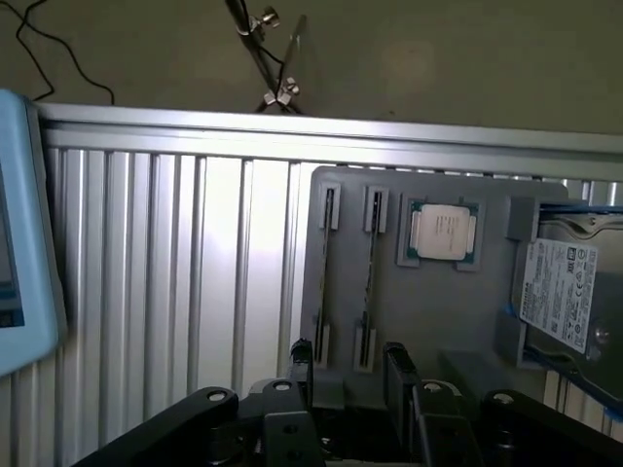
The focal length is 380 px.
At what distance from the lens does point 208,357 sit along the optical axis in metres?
0.329

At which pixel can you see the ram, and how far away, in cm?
[370,277], 30.7 cm

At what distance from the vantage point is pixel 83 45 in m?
1.175

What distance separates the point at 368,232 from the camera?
11.46 inches

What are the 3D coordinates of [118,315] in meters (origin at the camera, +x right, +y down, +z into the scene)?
(-0.167, 0.067, 0.329)

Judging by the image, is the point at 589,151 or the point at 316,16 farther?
the point at 316,16

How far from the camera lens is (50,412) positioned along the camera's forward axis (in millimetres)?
337

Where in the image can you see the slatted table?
[176, 273]

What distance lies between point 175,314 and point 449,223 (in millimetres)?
238

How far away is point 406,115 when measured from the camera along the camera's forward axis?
115.6 cm

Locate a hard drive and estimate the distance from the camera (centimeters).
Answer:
(560,293), 24.0 centimeters

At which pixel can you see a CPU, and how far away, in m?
(443,234), 0.295 m

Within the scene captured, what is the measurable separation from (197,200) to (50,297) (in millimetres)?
135

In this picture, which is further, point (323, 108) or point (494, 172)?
point (323, 108)

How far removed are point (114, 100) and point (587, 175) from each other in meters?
1.259

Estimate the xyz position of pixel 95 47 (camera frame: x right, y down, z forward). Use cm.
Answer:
(-66.7, -59.1, 117.5)

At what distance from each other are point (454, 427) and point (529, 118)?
1.294 metres

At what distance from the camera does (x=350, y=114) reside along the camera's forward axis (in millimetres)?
1158

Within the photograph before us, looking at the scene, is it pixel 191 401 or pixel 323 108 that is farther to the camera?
pixel 323 108

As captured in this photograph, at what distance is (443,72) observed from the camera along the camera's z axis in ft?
3.764

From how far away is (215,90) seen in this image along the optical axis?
117.0 cm
